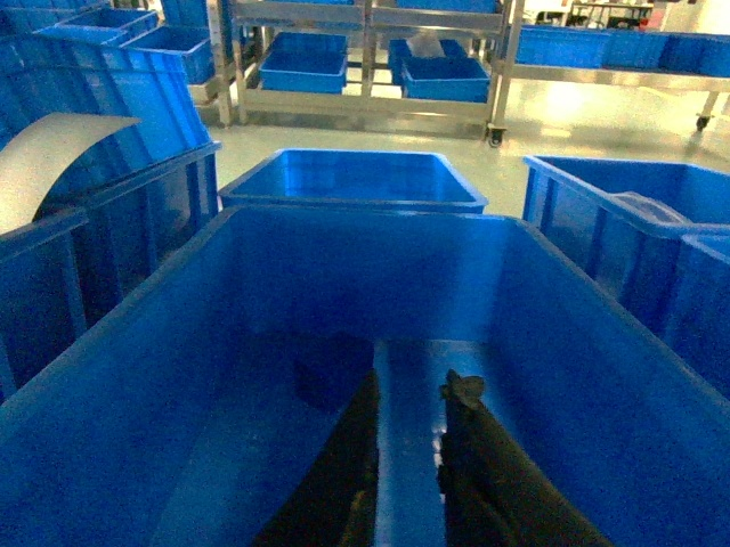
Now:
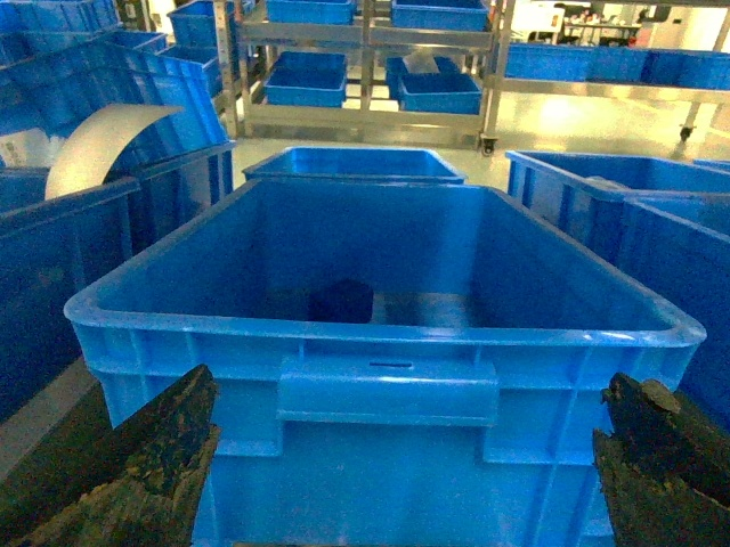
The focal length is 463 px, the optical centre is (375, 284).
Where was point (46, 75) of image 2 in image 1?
out of view
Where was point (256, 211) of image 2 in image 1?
[230, 249]
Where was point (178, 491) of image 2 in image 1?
on the gripper
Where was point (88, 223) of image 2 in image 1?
[11, 276]
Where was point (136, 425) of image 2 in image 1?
on the gripper
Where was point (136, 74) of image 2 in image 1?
[89, 73]
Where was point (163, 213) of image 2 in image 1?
[126, 239]
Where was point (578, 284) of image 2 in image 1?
[664, 410]
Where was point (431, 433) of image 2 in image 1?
out of view
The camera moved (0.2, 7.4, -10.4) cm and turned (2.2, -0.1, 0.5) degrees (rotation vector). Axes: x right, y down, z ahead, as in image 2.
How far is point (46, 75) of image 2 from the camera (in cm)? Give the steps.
In image 1: out of view, so can't triangulate
Depth by eye ≈ 57.9 cm
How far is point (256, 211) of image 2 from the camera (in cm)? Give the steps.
In image 1: (230, 249)
Lens distortion: small
Without the rotation = (230, 249) rotated by (-2.2, 0.1, -0.5) degrees = (231, 268)
Parallax in y = 268 - 211 = 57 px
Pixels from centre = 268 - 284 = -16 px
Depth = (focal length * move down - pixels from centre * move ahead) / parallax = (463 * 7.4 - (-16) * (-10.4)) / 57 = (3426.2 - 166.4) / 57 = 3259.8 / 57 = 57.2 cm
